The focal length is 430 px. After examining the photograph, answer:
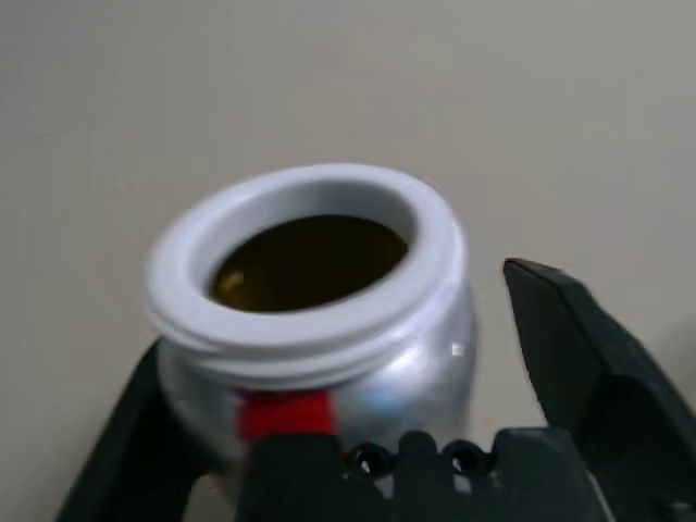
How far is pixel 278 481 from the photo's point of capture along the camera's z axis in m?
0.060

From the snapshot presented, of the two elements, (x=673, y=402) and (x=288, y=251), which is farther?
(x=288, y=251)

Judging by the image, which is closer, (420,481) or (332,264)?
(420,481)

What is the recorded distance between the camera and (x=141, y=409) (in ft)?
0.242

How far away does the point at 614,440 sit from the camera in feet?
0.235

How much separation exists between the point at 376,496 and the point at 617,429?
4.4 centimetres

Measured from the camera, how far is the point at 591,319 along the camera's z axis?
0.081m

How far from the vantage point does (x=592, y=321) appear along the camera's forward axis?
0.263 feet

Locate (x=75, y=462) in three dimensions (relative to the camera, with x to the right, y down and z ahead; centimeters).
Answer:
(-9.9, 7.0, 14.7)

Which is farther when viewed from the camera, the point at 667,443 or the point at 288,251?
the point at 288,251

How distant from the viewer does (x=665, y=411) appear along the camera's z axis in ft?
0.213

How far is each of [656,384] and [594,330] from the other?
0.042ft

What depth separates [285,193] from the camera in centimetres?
9.5

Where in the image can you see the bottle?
(315, 326)

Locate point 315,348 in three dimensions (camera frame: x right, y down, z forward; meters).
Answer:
(-0.006, 0.013, 0.067)

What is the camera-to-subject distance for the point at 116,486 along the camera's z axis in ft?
0.211

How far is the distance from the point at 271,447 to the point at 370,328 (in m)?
0.023
